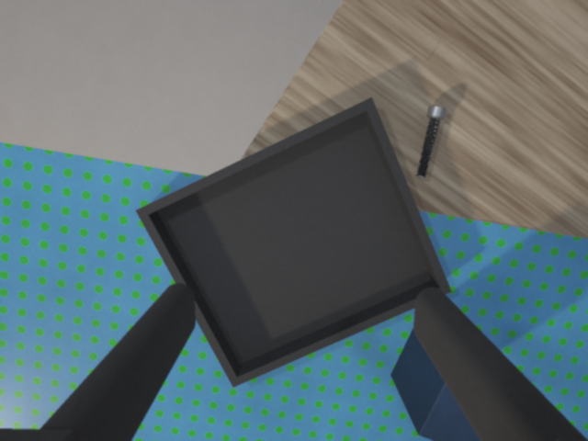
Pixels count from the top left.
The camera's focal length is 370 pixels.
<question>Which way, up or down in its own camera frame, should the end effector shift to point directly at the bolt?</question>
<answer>Up</answer>
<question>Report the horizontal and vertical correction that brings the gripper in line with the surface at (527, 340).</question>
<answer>Right by 0.177 m / down by 0.091 m</answer>
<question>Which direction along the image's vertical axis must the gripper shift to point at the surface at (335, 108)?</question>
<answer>Up</answer>
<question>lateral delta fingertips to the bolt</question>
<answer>Right by 0.088 m</answer>
